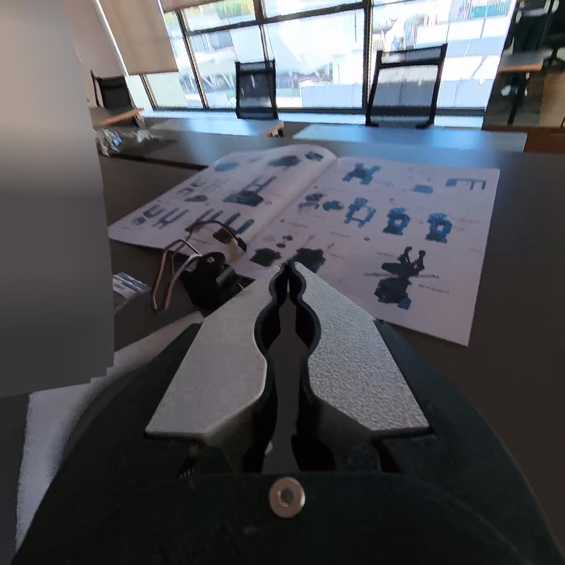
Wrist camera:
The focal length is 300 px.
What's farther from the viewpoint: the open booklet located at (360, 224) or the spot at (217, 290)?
The open booklet located at (360, 224).
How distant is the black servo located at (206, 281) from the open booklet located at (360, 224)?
Roughly 6.8 inches.
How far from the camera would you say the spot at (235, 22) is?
Roughly 137.6 inches.
